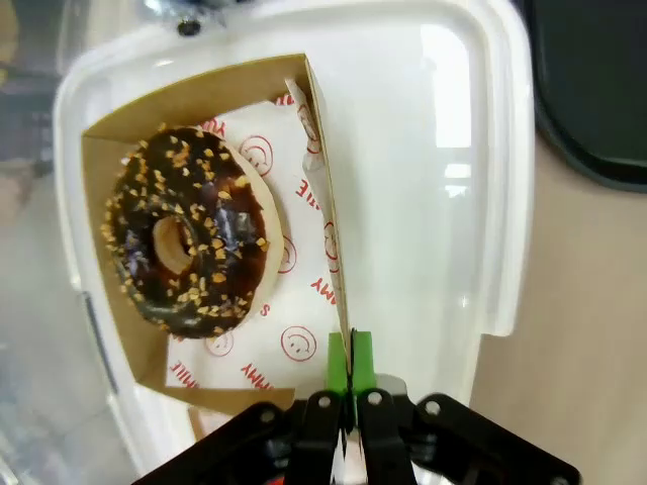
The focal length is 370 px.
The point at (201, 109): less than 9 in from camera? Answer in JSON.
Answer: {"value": true}
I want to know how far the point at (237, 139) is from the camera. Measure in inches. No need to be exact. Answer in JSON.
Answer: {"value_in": 6}
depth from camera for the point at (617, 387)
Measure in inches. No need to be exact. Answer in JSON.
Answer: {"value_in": 7}
